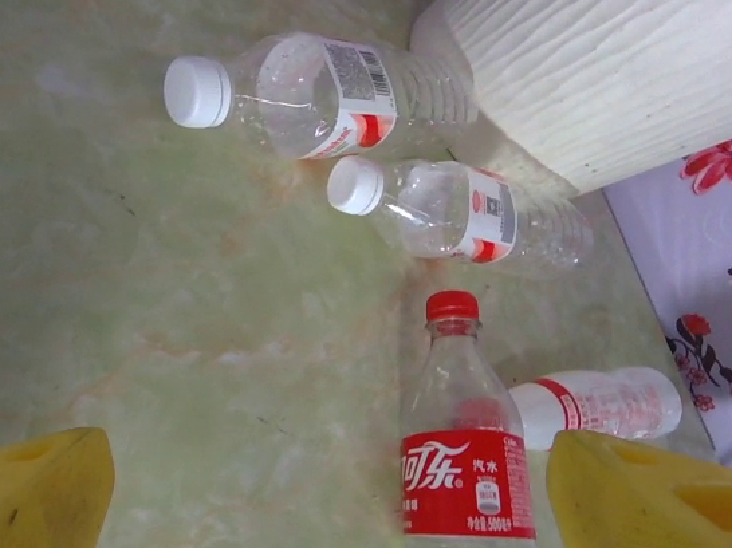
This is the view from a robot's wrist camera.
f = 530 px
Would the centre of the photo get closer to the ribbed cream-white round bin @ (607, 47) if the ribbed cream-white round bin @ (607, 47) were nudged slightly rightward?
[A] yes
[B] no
B
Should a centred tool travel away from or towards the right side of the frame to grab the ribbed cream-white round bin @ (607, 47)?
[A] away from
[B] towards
B
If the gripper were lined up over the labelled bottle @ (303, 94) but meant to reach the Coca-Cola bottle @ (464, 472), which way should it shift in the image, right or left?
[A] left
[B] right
B
